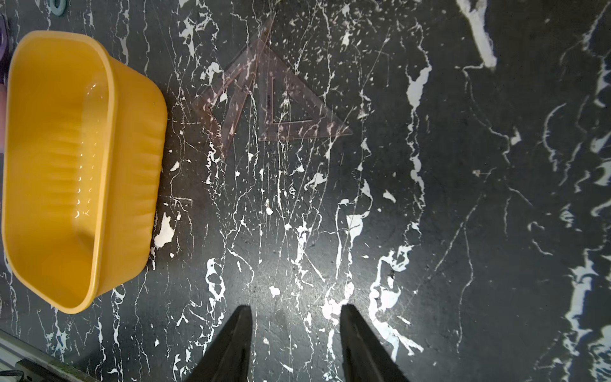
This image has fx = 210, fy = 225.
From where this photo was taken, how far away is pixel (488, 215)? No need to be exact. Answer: 16cm
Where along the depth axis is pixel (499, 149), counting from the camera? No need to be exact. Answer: 15cm
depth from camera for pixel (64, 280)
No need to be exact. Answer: 25cm
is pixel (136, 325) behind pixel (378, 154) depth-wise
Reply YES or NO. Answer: YES
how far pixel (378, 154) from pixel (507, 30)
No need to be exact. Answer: 11cm
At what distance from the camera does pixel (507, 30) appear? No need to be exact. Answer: 15cm
